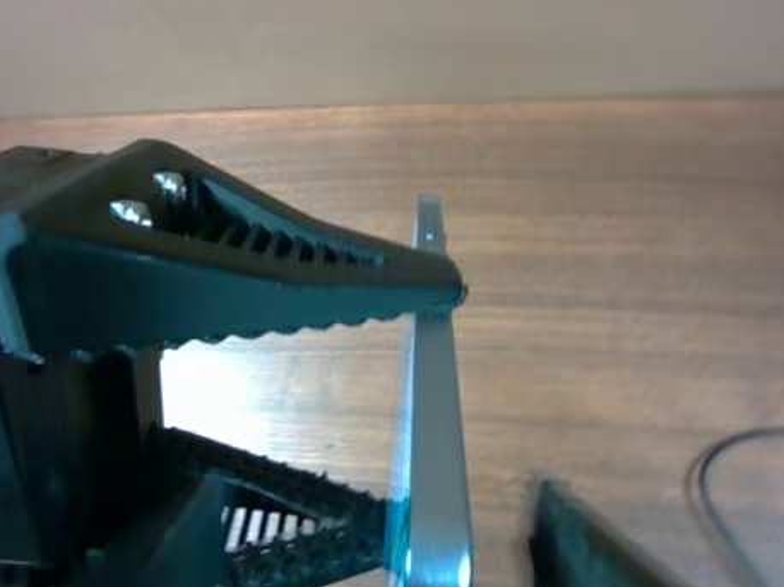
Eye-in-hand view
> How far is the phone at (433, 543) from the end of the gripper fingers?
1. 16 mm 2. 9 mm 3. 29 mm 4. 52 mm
3.
